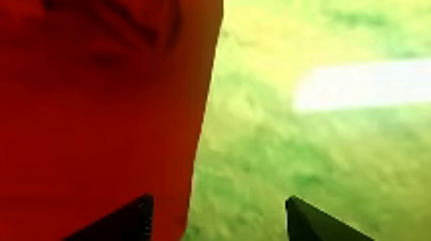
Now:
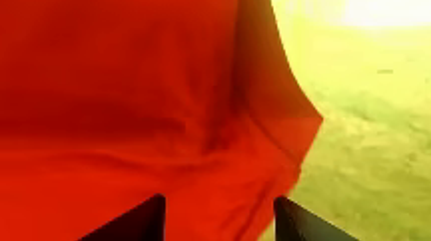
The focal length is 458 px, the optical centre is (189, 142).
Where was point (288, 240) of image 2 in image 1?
on the gripper
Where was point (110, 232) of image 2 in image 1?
on the gripper
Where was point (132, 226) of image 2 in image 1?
on the gripper
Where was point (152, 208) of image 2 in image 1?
on the gripper
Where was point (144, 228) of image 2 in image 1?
on the gripper
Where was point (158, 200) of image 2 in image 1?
on the gripper
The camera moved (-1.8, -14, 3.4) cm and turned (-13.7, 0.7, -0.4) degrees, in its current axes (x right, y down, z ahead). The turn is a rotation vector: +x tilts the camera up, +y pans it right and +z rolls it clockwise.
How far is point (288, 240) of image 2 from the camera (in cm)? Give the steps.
Same point in image 1: it moves with the camera, so can't triangulate
Depth ~ 14.5 cm
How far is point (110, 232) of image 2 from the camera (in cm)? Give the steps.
Same point in image 1: it moves with the camera, so can't triangulate
Depth ~ 12.8 cm
